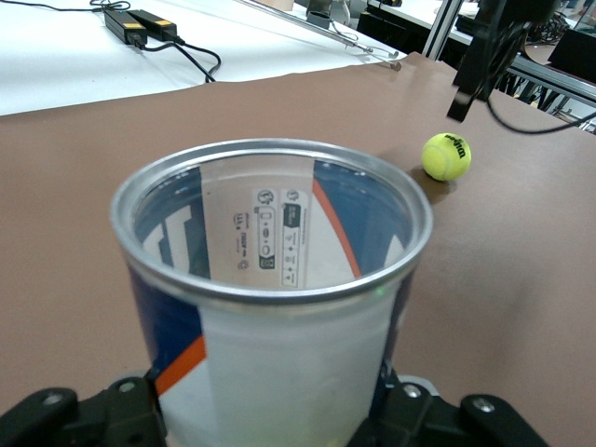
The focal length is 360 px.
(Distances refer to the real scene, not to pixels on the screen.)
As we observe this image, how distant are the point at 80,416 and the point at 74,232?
0.27m

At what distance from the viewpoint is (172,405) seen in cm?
10.9

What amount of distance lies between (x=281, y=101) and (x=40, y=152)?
0.37m

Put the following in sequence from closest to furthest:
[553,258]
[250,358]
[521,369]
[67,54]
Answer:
[250,358], [521,369], [553,258], [67,54]

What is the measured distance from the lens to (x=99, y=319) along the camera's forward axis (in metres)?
0.27

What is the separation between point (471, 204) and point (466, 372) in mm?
272

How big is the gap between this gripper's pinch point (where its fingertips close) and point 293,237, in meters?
0.06

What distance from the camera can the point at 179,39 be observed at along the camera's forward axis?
72.3 cm

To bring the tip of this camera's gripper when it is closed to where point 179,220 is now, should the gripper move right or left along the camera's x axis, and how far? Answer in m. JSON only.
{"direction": "left", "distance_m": 0.038}

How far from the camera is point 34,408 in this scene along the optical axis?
97mm

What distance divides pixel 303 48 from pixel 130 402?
36.03 inches

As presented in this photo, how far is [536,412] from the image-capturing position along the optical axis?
0.942 feet

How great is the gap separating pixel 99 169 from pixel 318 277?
0.33m

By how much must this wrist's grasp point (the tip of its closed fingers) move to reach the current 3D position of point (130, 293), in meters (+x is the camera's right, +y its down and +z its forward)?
(-0.127, -0.009, 0.127)

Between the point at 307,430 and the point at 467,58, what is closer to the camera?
the point at 307,430

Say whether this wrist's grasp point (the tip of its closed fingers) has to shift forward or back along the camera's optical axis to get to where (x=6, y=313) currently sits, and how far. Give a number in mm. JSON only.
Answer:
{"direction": "forward", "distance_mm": 95}

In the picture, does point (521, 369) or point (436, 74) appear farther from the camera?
point (436, 74)

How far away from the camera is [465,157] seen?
1.629ft

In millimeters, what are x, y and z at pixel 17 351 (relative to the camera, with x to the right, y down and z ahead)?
(-191, 84, 241)

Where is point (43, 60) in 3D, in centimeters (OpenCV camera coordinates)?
(-40.8, -26.4, 56.8)

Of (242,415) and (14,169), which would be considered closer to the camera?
(242,415)

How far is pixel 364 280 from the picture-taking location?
9.1 centimetres

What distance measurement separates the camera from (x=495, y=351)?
0.32 metres

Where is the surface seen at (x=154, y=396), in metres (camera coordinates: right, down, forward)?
(-0.048, 0.055, 0.117)

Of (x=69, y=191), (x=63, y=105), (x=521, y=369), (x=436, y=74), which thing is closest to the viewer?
(x=521, y=369)

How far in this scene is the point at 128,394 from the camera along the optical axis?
108mm

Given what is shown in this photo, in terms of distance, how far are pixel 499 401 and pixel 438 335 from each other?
9.22 inches
